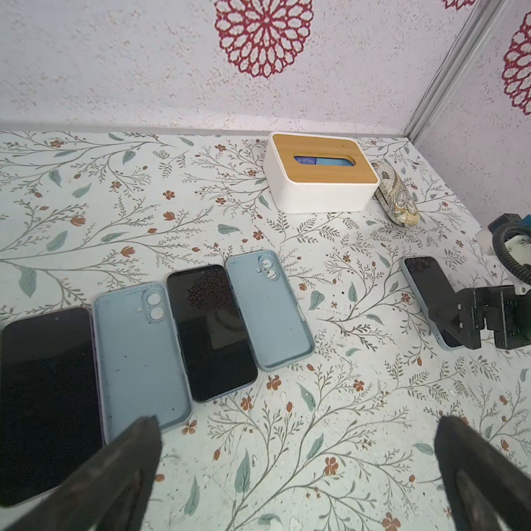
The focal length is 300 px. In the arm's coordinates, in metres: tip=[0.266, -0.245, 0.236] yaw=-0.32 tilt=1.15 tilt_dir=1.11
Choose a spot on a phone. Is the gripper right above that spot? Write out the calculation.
Phone: pixel (221, 369)
Spot straight below the gripper: (229, 482)
Offset right in the image ≈ -0.022 m
Offset up in the image ≈ 0.093 m
Image right, in the arm's axes = (cos(yaw), sin(yaw)) = (cos(-0.32), sin(-0.32)) = (0.949, -0.315)
Image up, in the arm's axes = (-sin(yaw), cos(yaw)) = (0.315, 0.949)
Move = offset right × image right + offset up × image up = -0.022 × (0.949, -0.315) + 0.093 × (0.315, 0.949) = (0.008, 0.095) m
New position = tip + move = (0.266, -0.245) + (0.008, 0.095) = (0.274, -0.150) m
Distance to move = √(0.008² + 0.095²) = 0.095 m
Lined up (within 0.02 m)? 0.095 ≥ 0.02, so no
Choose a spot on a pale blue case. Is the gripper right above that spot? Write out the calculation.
Pale blue case: pixel (275, 321)
Spot straight below the gripper: (229, 482)
Offset right in the image ≈ 0.032 m
Offset up in the image ≈ 0.154 m
Image right, in the arm's axes = (cos(yaw), sin(yaw)) = (cos(-0.32), sin(-0.32)) = (0.949, -0.315)
Image up, in the arm's axes = (-sin(yaw), cos(yaw)) = (0.315, 0.949)
Move = offset right × image right + offset up × image up = 0.032 × (0.949, -0.315) + 0.154 × (0.315, 0.949) = (0.079, 0.136) m
New position = tip + move = (0.266, -0.245) + (0.079, 0.136) = (0.345, -0.109) m
Distance to move = √(0.079² + 0.136²) = 0.157 m
Lined up (within 0.02 m)? 0.157 ≥ 0.02, so no
